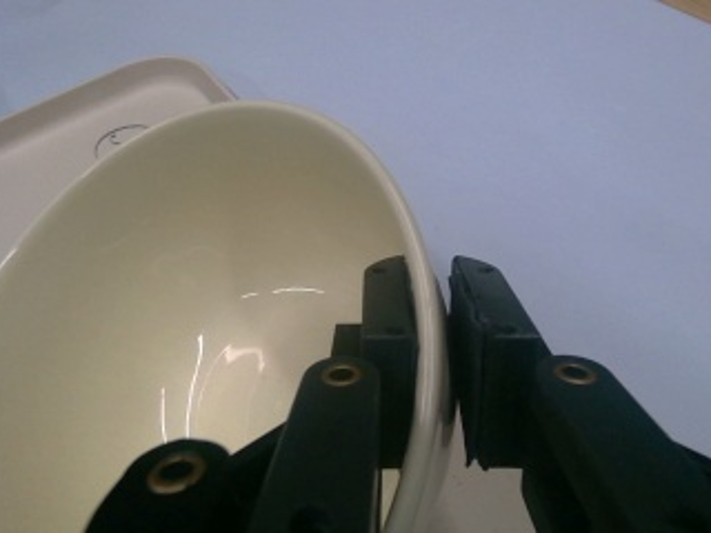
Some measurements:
**Question:** depth from camera for the spot at pixel x=665, y=163
[a] 20 centimeters [b] 42 centimeters [c] 29 centimeters [d] 61 centimeters
**Answer:** [a] 20 centimeters

**Question:** depth from camera for the spot at pixel x=661, y=36
[a] 24 centimeters [b] 13 centimeters
**Answer:** [a] 24 centimeters

**Question:** depth from camera for the spot at pixel x=423, y=198
[a] 11 centimeters [b] 20 centimeters
**Answer:** [b] 20 centimeters

**Question:** depth from camera for the spot at pixel x=465, y=232
[a] 19 centimeters [b] 6 centimeters [c] 11 centimeters
**Answer:** [a] 19 centimeters

**Question:** depth from camera for the spot at pixel x=594, y=138
[a] 35 centimeters [b] 21 centimeters
**Answer:** [b] 21 centimeters

**Question:** depth from camera for the spot at pixel x=461, y=387
[a] 8 centimeters [b] 14 centimeters
**Answer:** [a] 8 centimeters

